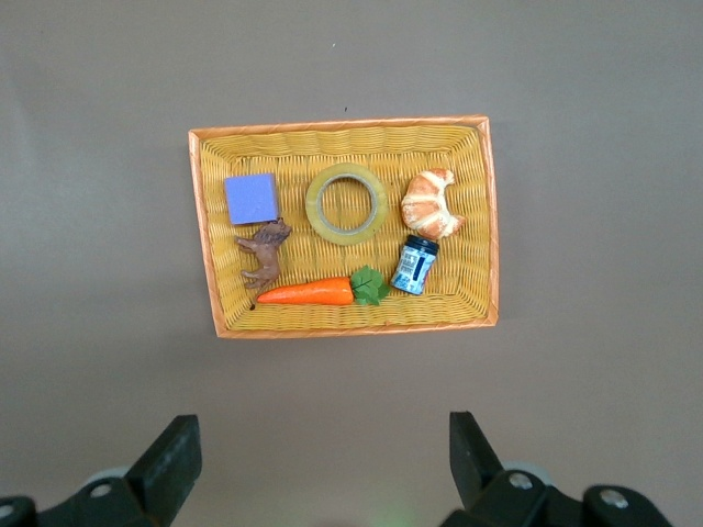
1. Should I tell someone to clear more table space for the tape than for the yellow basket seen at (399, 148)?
no
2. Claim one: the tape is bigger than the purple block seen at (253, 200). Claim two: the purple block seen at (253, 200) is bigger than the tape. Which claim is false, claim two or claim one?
claim two
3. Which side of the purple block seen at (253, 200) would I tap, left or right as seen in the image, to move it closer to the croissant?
left
